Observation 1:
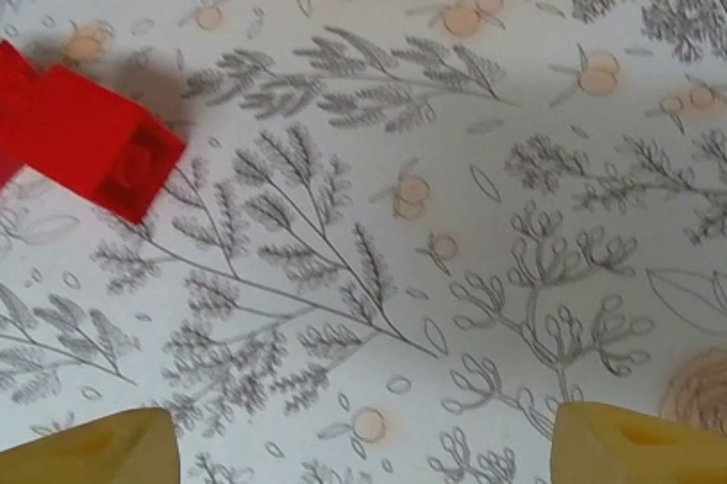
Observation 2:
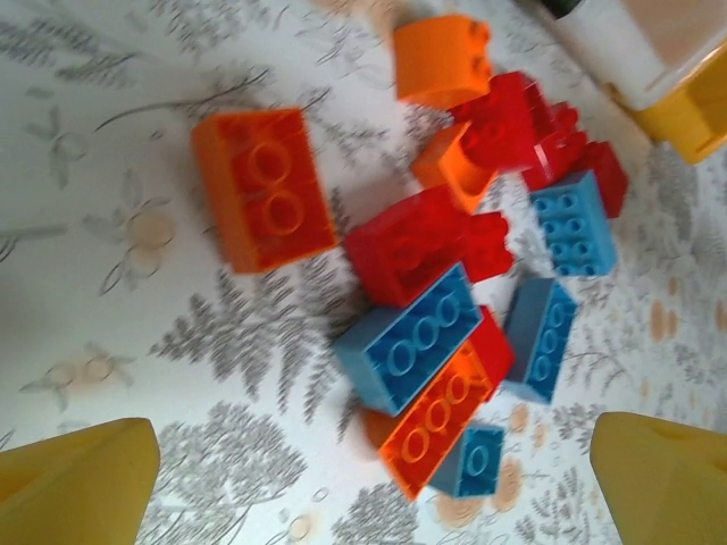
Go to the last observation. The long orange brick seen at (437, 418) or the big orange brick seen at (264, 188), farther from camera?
The long orange brick
